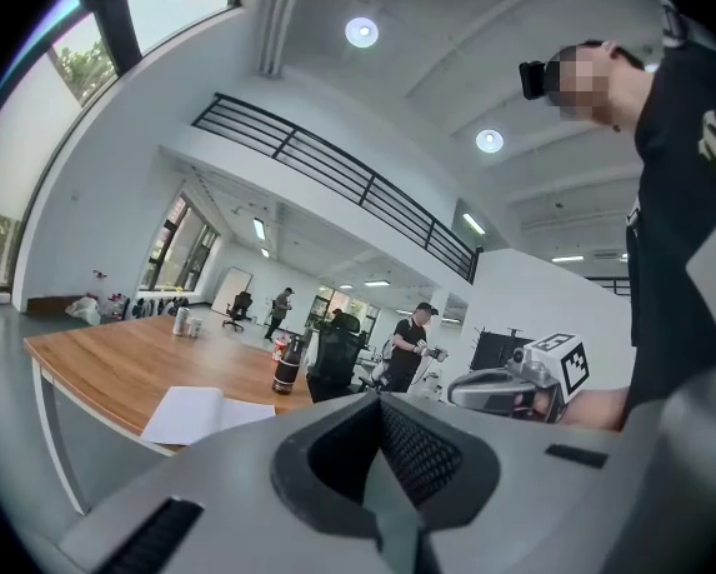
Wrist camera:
**Question:** From the camera's point of view, is the spot at (333, 140) or the spot at (532, 189) farther away?
**Answer:** the spot at (532, 189)

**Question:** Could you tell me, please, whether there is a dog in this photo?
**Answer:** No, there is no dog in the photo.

**Question:** I want to know how far the railed balcony at pixel (335, 178) is from the camera. No need to be exact.
**Answer:** 2.8 m

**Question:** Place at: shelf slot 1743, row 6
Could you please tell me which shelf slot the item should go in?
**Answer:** The item should go in shelf slot 1743.

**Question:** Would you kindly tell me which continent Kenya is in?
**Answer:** Kenya is in Africa.

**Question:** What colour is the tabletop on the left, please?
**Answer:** Light brown, like wood.

**Question:** Which one's further back, the spot at (535, 413) or the spot at (471, 190)?
**Answer:** the spot at (471, 190)

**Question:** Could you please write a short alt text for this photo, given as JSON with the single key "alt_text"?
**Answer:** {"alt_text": "Wide-angle view from a gripper in a bright, high-ceilinged workspace with a table and several people."}

